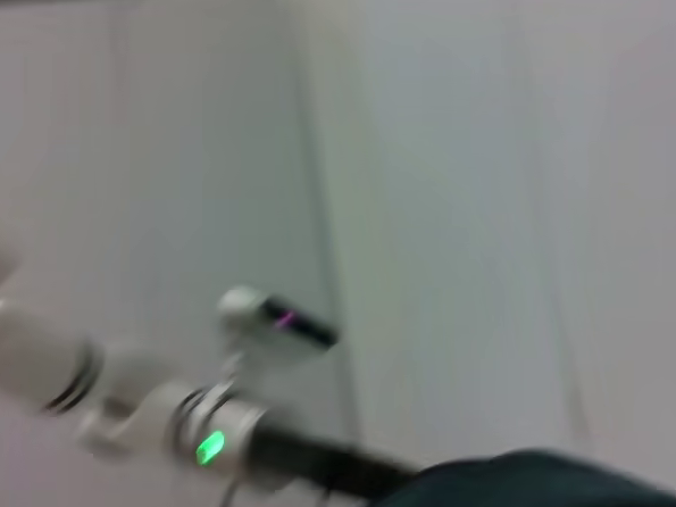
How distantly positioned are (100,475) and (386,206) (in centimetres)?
73.4

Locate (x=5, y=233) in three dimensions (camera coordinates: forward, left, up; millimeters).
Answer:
(1213, 573, 34)

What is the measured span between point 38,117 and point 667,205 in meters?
1.066

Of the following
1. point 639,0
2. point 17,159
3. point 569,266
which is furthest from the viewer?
point 17,159

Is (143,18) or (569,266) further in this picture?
(143,18)

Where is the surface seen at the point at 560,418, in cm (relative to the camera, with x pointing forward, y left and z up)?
(70.7, -22.9, -17.0)

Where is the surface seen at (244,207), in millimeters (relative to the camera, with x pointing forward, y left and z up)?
(1306, 176, 87)

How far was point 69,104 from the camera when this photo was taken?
124.1 cm

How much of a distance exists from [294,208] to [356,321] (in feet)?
0.808

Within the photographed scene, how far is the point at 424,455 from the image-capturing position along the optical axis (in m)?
1.085

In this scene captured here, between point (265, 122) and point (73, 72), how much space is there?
13.58 inches

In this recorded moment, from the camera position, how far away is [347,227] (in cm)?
126.3

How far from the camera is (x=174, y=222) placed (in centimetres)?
127.8

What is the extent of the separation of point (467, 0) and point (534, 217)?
25.3 centimetres

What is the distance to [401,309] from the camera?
1069 mm

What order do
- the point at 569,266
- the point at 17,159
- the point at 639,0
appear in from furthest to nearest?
1. the point at 17,159
2. the point at 569,266
3. the point at 639,0

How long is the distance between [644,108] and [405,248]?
50.8cm

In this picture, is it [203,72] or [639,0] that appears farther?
[203,72]

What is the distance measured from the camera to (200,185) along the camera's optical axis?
4.230 feet

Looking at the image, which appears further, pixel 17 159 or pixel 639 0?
pixel 17 159

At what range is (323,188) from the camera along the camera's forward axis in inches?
52.42

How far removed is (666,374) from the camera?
1.817ft

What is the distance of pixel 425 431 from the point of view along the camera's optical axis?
3.491 feet
